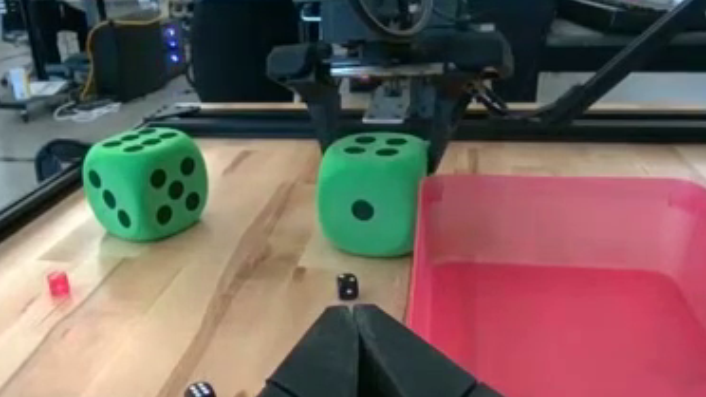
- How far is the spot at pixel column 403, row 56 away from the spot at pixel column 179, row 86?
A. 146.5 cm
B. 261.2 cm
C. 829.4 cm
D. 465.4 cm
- D. 465.4 cm
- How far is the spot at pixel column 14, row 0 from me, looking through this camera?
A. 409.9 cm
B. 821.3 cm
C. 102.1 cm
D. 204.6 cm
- A. 409.9 cm
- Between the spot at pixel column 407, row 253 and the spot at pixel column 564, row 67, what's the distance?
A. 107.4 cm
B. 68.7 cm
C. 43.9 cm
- B. 68.7 cm
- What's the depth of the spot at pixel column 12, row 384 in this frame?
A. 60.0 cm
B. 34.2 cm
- B. 34.2 cm
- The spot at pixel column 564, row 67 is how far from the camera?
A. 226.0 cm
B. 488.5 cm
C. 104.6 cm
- C. 104.6 cm
